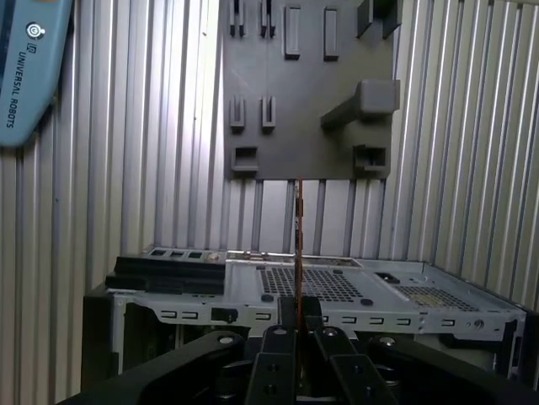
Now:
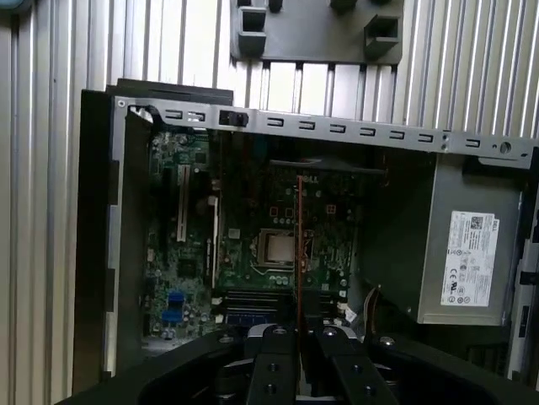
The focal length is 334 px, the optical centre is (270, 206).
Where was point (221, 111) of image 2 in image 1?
[213, 309]
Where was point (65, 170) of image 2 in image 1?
[67, 286]
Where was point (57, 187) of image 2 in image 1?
[60, 302]
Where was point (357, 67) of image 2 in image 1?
[347, 180]
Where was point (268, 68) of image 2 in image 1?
[261, 185]
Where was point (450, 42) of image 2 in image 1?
[437, 155]
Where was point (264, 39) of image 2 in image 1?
[255, 171]
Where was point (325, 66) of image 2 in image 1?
[316, 181]
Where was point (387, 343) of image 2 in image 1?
on the gripper
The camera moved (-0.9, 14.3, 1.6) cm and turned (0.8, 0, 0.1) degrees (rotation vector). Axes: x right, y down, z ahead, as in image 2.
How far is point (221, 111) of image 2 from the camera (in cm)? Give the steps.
In image 1: (213, 309)
Lens distortion: small
Without the rotation = (213, 309) rotated by (-0.8, 0, -0.1) degrees = (213, 314)
Disparity in y = 314 - 111 = 203 px
Pixels from centre = 314 - 206 = 108 px
Depth = (focal length * move down - pixels from centre * move ahead) / disparity = (334 * 14.3 - 108 * 1.6) / 203 = (4776.2 - 172.8) / 203 = 4603.4 / 203 = 22.7 cm
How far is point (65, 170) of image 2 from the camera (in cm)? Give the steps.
In image 1: (67, 286)
Lens distortion: small
Without the rotation = (67, 286) rotated by (-0.8, 0, -0.1) degrees = (66, 291)
Disparity in y = 291 - 170 = 121 px
Pixels from centre = 291 - 206 = 85 px
Depth = (focal length * move down - pixels from centre * move ahead) / disparity = (334 * 14.3 - 85 * 1.6) / 121 = (4776.2 - 136) / 121 = 4640.2 / 121 = 38.3 cm
